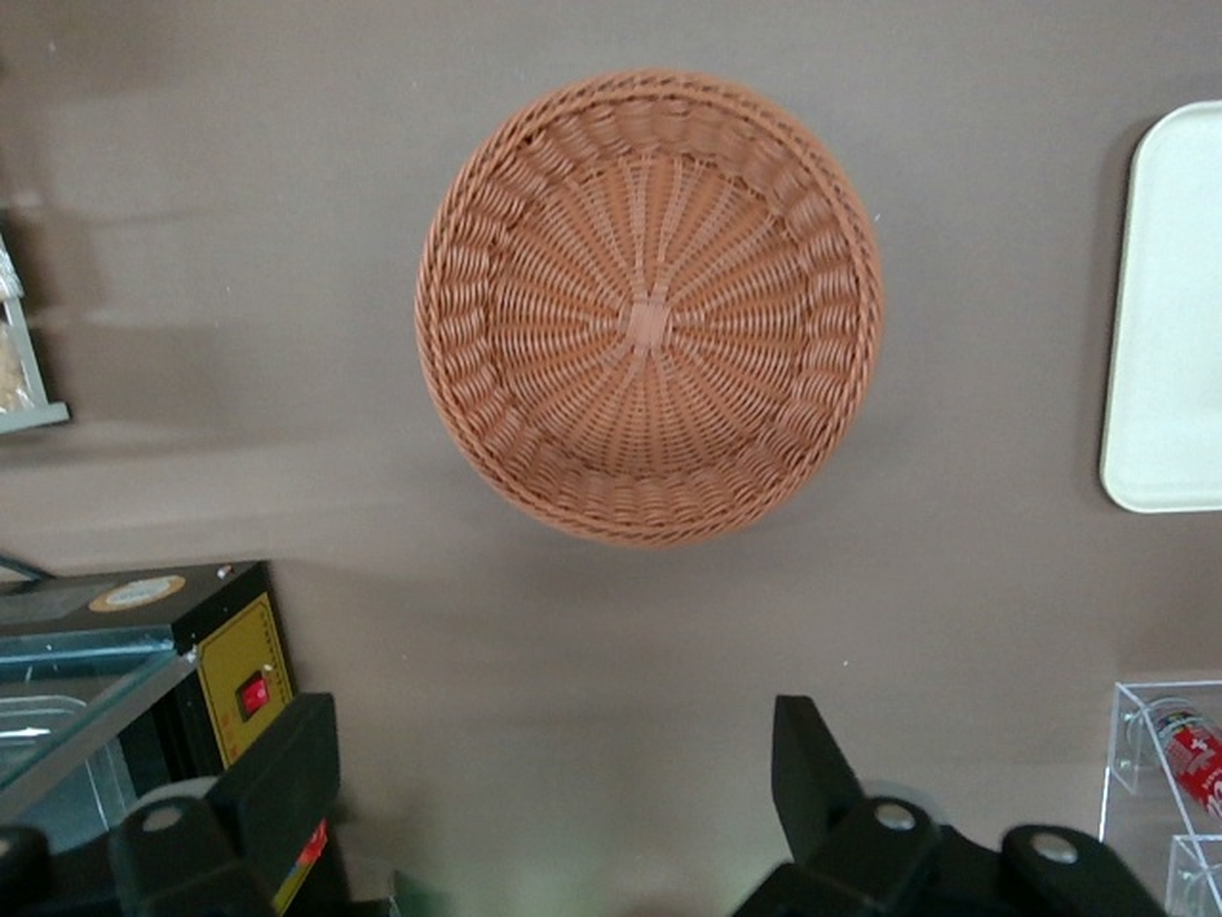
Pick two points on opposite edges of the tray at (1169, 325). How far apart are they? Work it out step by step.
Actual span ~ 26.0 cm
Edge pixels: (1159, 121), (1159, 512)
Apparent span = 512 - 121 = 391 px
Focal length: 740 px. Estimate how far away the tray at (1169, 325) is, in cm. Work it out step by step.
Distance = focal length * actual span / apparent span = 740 * 26.0 / 391 = 49.2 cm
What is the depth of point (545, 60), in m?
0.481
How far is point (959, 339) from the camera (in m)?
0.508
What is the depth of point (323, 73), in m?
0.492
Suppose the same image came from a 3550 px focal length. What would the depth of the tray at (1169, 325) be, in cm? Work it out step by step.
Distance = focal length * actual span / apparent span = 3550 * 26.0 / 391 = 236.1 cm
